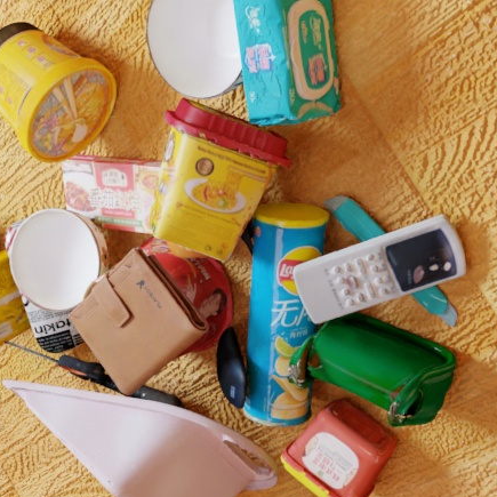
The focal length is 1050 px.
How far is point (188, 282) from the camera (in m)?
1.052
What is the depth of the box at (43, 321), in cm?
123.8
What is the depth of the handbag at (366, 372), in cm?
96.2
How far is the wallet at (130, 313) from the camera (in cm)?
103.2
